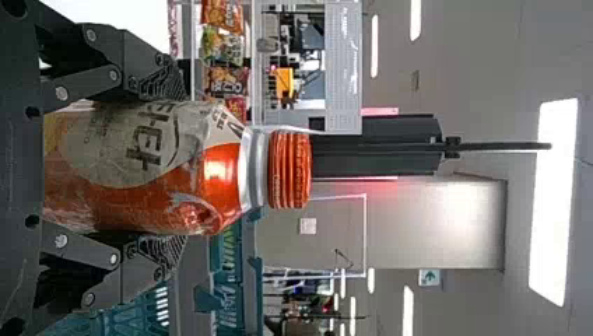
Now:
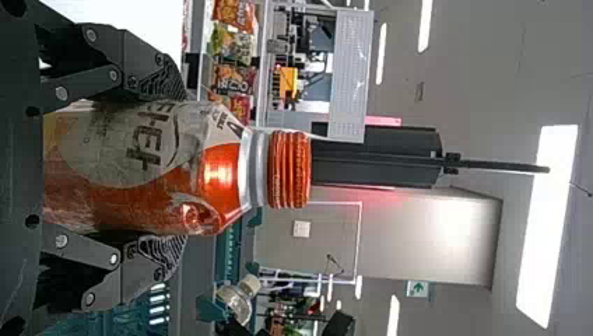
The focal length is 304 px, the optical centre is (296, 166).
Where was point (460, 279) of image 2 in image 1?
[471, 263]
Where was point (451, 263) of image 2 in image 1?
[460, 249]
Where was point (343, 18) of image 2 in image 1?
[331, 11]
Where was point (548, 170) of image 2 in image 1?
[550, 146]
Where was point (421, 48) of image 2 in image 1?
[414, 37]
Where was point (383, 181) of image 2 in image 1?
[384, 171]
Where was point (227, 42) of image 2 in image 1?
[217, 44]
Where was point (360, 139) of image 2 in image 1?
[357, 130]
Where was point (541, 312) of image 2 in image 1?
[555, 291]
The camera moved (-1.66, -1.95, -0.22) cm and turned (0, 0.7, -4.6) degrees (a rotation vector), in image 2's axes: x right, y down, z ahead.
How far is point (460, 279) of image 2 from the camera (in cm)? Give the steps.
Same point in image 1: (471, 263)
Lens distortion: small
Corrected for the turn = (471, 263) rotated by (0, -0.7, 4.6) degrees = (458, 276)
Shift in y = 276 - 279 = -3 px, too small to triangulate
Estimated depth ≈ 239.0 cm
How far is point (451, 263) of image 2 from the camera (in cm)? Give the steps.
Same point in image 1: (460, 249)
Lens distortion: small
Corrected for the turn = (460, 249) rotated by (0, -0.7, 4.6) degrees = (448, 261)
Shift in x = 448 - 451 = -3 px, too small to triangulate
Estimated depth ≈ 238.4 cm
